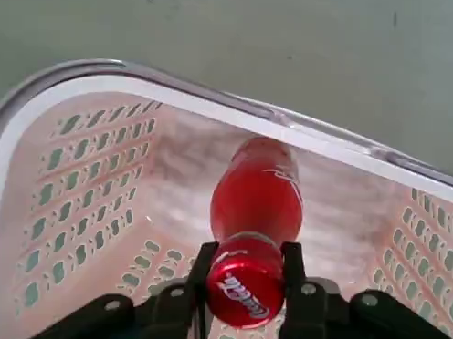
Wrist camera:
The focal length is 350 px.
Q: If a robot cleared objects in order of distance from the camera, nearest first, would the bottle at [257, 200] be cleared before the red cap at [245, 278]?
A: no
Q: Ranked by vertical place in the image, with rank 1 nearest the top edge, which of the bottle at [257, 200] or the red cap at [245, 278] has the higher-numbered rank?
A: the red cap
